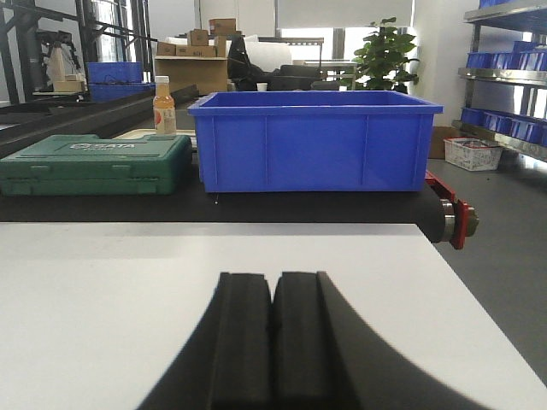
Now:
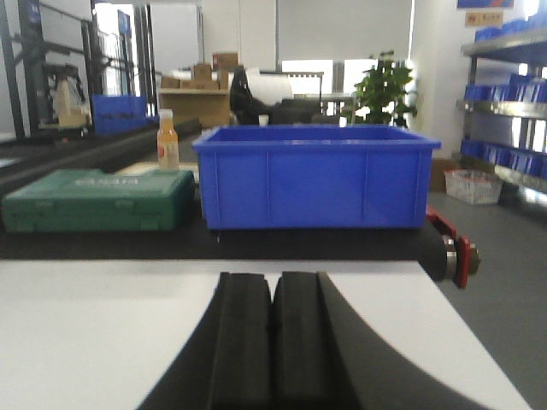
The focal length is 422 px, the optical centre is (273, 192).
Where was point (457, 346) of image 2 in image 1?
[453, 303]
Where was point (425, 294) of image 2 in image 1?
[422, 255]
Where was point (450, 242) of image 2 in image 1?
[449, 205]
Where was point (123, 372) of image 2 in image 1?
[123, 329]
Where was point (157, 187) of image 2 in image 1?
[154, 151]
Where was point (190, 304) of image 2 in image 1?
[188, 265]
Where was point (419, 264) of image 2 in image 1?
[417, 226]
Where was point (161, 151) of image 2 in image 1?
[157, 117]
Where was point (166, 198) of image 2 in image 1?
[163, 162]
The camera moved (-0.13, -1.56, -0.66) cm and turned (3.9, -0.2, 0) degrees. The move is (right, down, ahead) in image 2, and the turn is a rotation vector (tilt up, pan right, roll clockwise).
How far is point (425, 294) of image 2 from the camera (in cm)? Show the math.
In image 1: (422, 255)
Lens distortion: small
Corrected for the turn = (422, 255) rotated by (-3.9, 0.2, 0) degrees = (426, 285)
Shift in y = 285 − 294 = -9 px, too small to triangulate
Estimated depth ≈ 66.4 cm
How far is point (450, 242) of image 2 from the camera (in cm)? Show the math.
In image 1: (449, 205)
Lens distortion: small
Corrected for the turn = (449, 205) rotated by (-3.9, 0.2, 0) degrees = (452, 234)
Shift in y = 234 − 242 = -8 px, too small to triangulate
Estimated depth ≈ 80.6 cm
